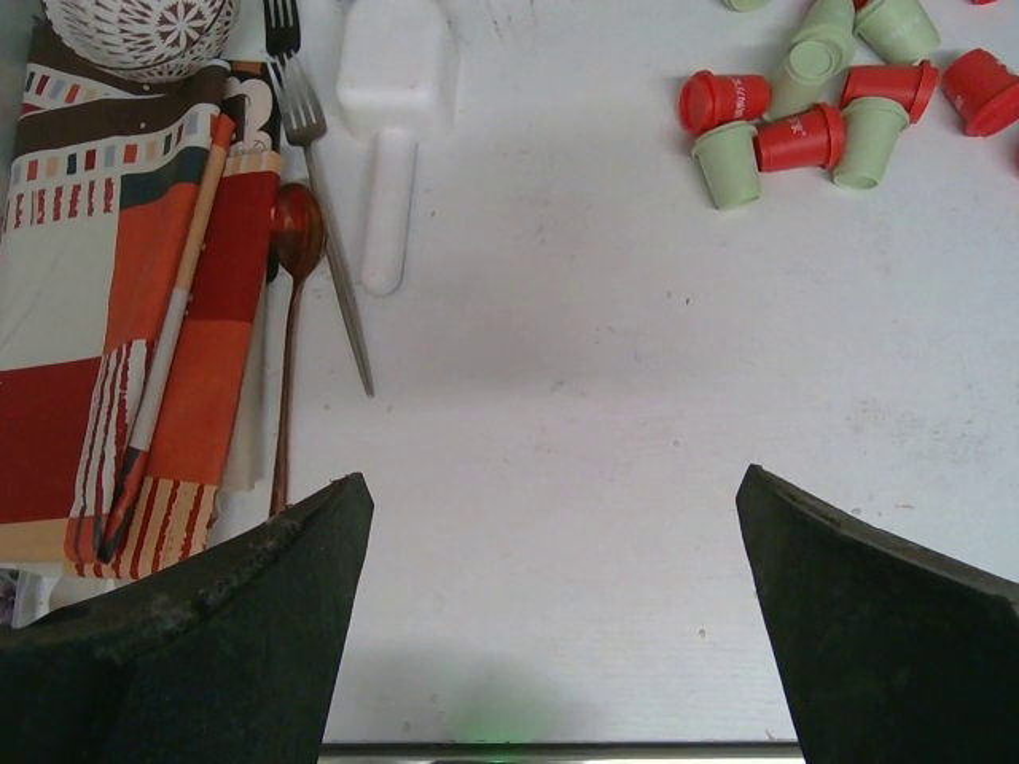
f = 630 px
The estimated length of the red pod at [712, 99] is 2 inches.
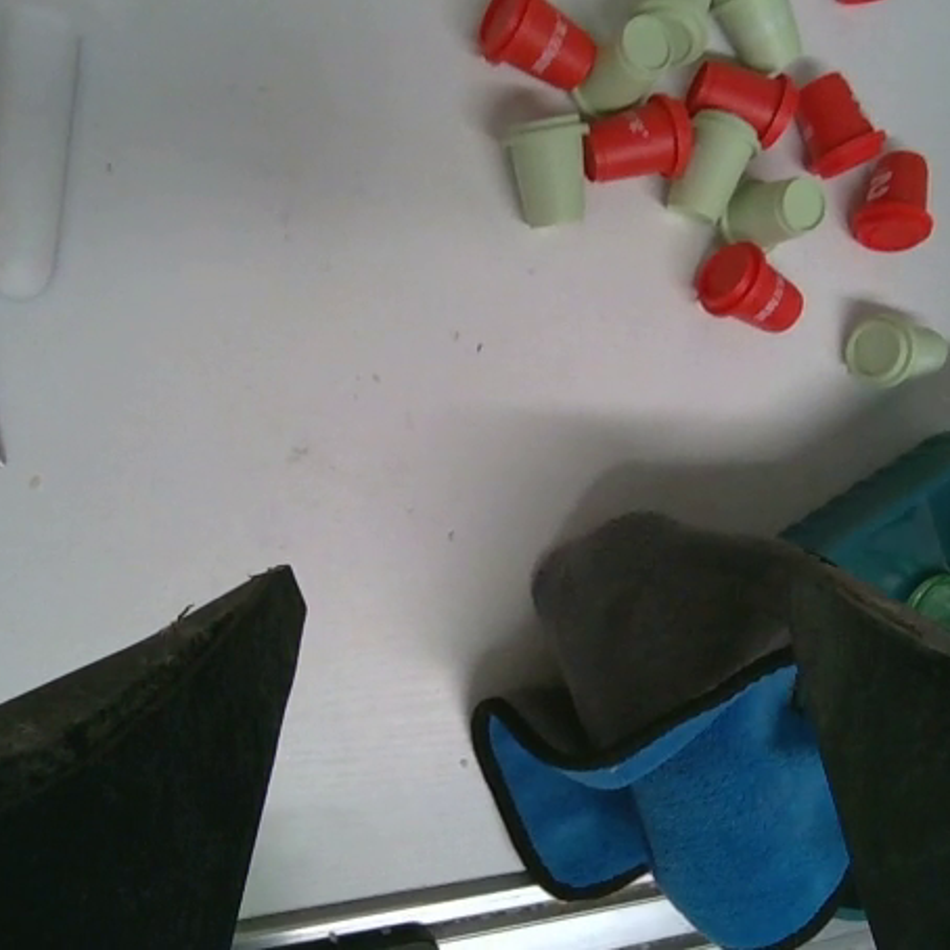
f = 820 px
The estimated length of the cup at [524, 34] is 2 inches.
